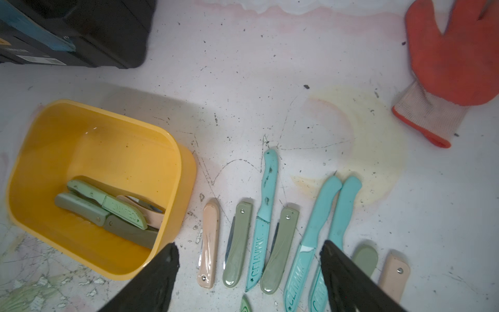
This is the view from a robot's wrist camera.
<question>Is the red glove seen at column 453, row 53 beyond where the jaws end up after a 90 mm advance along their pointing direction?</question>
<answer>Yes</answer>
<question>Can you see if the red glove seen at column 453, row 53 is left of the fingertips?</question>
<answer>No</answer>
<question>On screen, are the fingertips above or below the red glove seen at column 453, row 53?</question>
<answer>Below</answer>
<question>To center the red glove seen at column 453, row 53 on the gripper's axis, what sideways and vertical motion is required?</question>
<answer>245 mm to the right; 94 mm up</answer>
